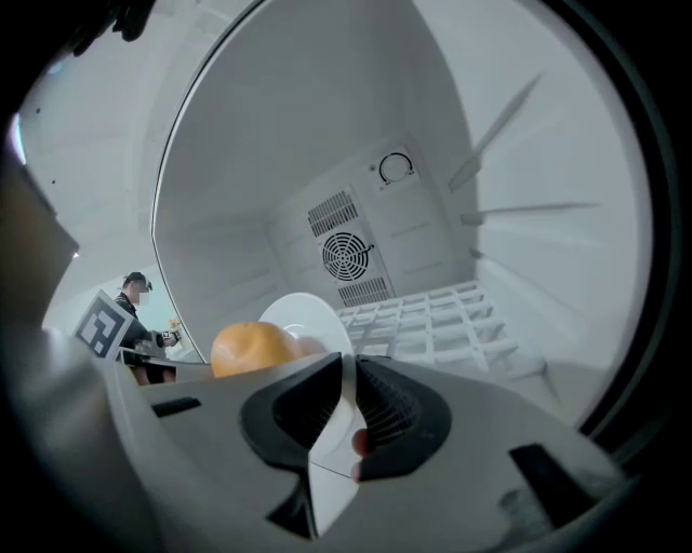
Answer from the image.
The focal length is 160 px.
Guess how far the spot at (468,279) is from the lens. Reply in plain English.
The range from the camera to the spot at (468,279) is 19.1 cm.
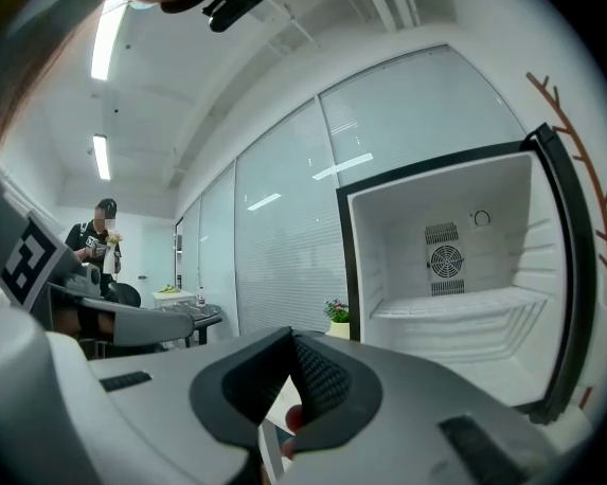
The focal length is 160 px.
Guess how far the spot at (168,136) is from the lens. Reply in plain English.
The range from the camera to the spot at (168,136) is 197.3 cm.
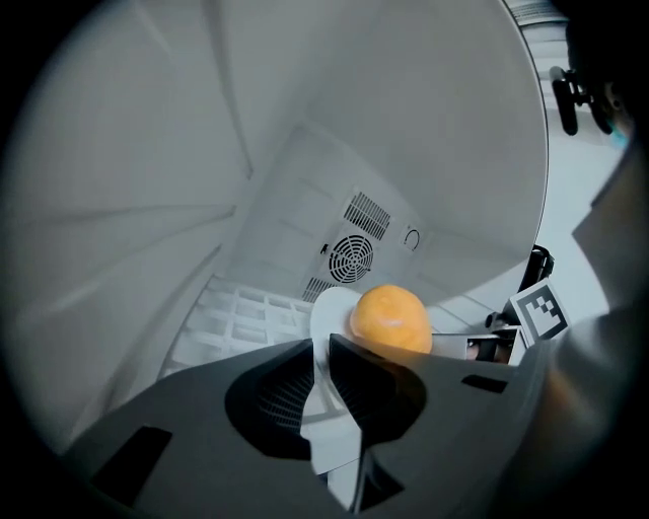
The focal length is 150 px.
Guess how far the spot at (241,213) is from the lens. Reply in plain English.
The range from the camera to the spot at (241,213) is 15.7 cm.
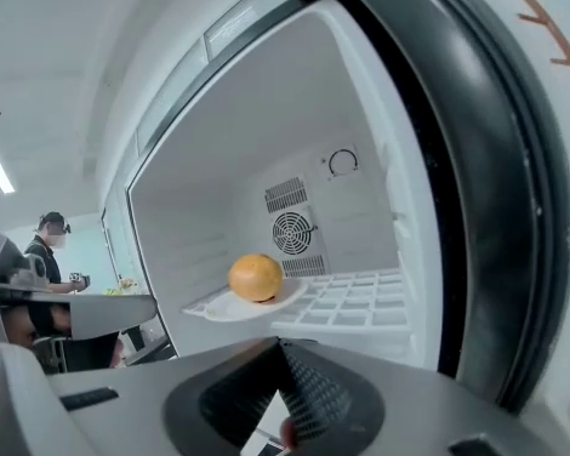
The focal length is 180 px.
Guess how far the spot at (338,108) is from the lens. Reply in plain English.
The range from the camera to the spot at (338,108) is 20.5 cm.
